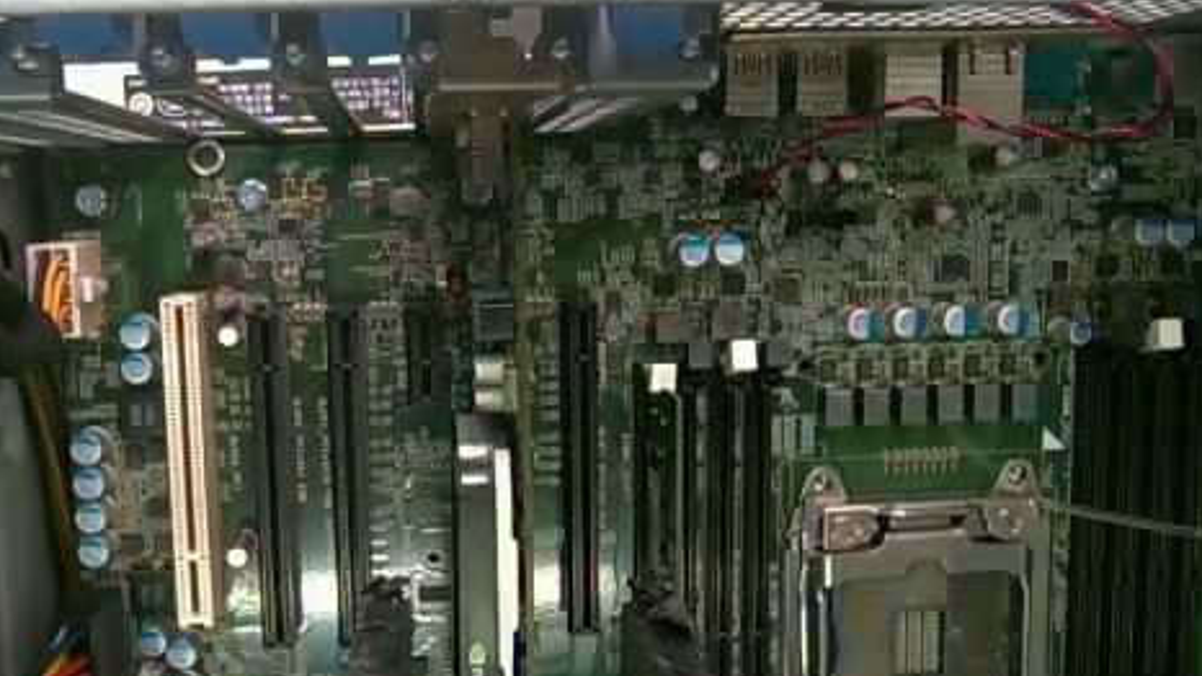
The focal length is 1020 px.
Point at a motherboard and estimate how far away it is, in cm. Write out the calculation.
Position in the image: (738, 365)
Edges: (77, 529), (1083, 433)
Span in the image = √((1083 − 77)² + (529 − 433)²) = 1011 px
Real span ≈ 27.5 cm
Distance = focal length × real span ÷ span in the image = 1020 × 27.5 ÷ 1011 = 27.7 cm
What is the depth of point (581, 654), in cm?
28.1
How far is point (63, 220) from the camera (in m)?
0.263
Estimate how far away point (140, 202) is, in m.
0.263
